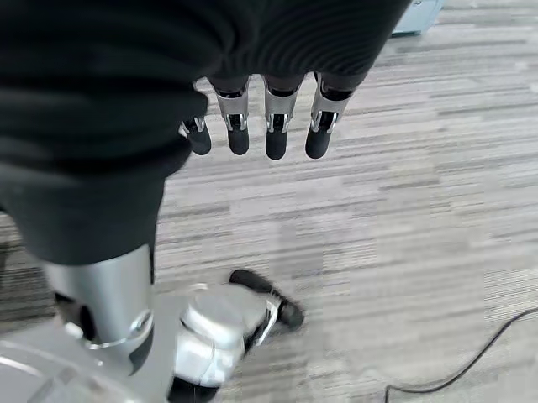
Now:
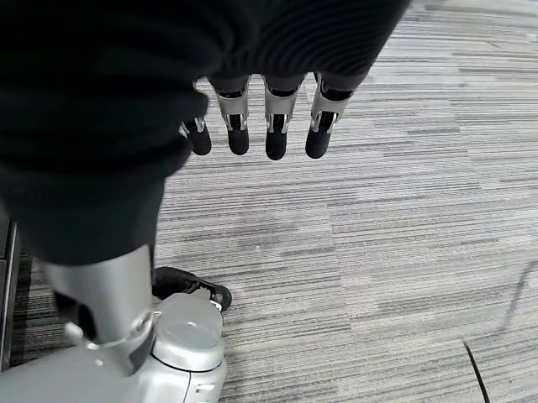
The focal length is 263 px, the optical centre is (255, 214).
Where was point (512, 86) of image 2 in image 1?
[500, 125]
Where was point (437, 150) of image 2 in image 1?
[413, 206]
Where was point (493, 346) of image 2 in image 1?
out of view
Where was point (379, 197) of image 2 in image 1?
[349, 264]
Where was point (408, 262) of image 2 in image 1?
[383, 340]
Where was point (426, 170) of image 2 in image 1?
[401, 230]
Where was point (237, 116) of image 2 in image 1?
on the gripper
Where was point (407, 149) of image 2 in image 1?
[379, 207]
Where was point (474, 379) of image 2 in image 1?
out of view
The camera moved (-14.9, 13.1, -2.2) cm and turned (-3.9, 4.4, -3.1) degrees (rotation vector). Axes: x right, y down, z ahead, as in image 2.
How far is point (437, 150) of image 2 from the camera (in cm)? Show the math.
Match in image 1: (413, 206)
Lens distortion: small
With the camera's turn undone = (413, 206) rotated by (3.9, -4.4, 3.1) degrees = (388, 196)
Parallax in x = 388 - 437 = -49 px
Pixels from centre = 388 - 255 = 133 px
Depth = (focal length * move right - pixels from centre * move ahead) / parallax = (263 * (-14.9) - 133 * (-2.2)) / (-49) = (-3918.7 - (-292.6)) / (-49) = -3626.1 / (-49) = 74.0 cm
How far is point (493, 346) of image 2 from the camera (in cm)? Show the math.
Match in image 1: out of view, so can't triangulate
Depth: about 58.9 cm
